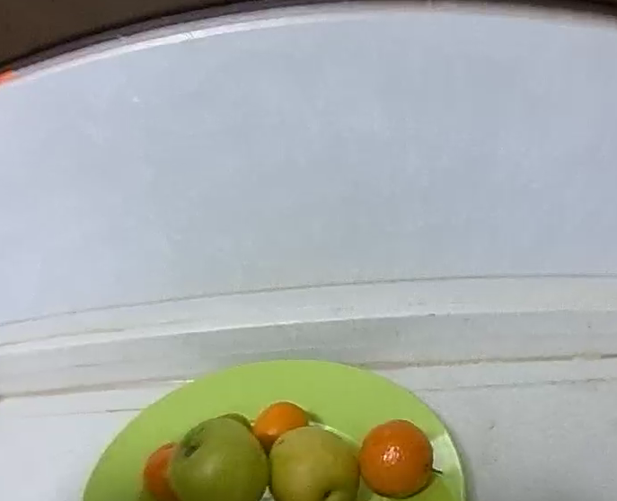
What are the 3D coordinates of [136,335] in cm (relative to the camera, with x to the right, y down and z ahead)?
(-13.0, 5.9, 40.5)

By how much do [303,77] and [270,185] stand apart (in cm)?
7.5

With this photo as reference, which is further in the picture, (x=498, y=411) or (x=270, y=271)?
(x=270, y=271)

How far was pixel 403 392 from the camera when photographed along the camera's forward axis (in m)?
0.339

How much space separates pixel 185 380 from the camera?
0.414 metres

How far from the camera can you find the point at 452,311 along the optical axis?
381mm

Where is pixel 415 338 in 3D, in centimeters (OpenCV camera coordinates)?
(7.7, 6.2, 38.9)

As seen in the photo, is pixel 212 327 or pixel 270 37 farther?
pixel 212 327

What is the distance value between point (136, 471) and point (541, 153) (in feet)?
1.081

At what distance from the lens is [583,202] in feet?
1.163

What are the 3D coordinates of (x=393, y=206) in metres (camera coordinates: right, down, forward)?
(0.056, -0.031, 0.368)

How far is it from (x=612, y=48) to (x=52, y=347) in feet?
1.503

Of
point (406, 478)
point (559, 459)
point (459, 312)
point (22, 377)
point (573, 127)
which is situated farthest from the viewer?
point (22, 377)

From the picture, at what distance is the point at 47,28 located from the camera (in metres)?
0.385

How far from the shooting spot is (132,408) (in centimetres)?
39.4

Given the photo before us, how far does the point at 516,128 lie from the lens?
0.339 meters

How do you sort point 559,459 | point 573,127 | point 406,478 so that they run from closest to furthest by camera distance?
point 406,478 → point 559,459 → point 573,127

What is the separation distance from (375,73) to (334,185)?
0.079m

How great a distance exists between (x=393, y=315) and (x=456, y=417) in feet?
0.276

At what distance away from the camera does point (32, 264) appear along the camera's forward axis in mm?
396

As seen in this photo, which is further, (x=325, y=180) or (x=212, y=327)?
(x=212, y=327)

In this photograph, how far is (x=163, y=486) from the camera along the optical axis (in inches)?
10.96

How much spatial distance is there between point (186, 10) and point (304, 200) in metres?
0.175
